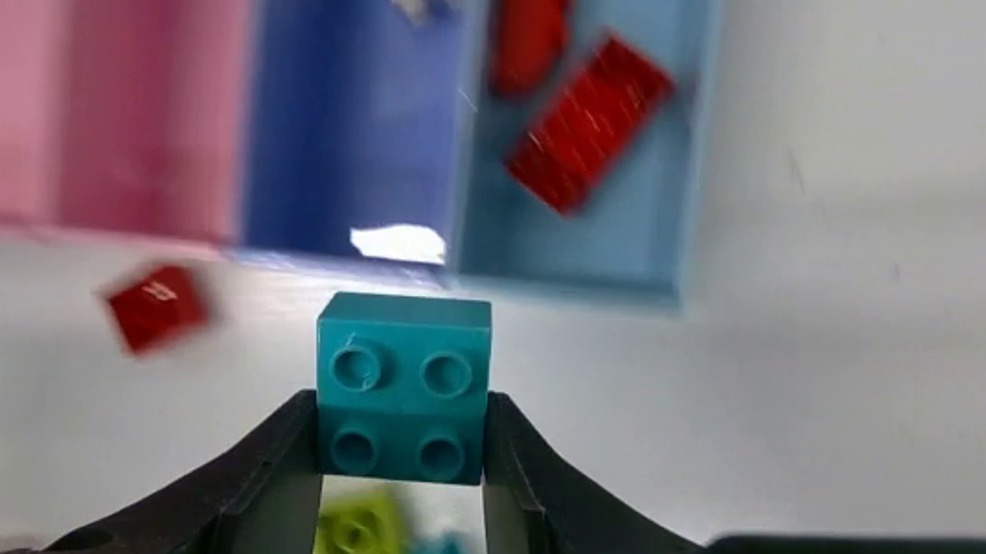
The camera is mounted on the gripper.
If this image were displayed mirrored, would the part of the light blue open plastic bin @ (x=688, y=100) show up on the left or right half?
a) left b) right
a) left
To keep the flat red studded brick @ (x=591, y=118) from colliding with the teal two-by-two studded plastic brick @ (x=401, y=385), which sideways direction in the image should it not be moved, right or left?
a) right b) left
b) left
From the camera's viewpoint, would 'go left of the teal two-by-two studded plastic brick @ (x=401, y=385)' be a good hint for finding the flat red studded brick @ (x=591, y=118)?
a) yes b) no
b) no
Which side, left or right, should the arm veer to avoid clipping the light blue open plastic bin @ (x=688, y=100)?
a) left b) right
a) left
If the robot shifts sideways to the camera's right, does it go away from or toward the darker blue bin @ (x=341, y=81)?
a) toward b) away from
b) away from
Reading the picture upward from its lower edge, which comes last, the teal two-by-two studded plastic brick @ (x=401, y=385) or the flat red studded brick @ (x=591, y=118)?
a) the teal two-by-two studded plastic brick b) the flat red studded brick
b) the flat red studded brick
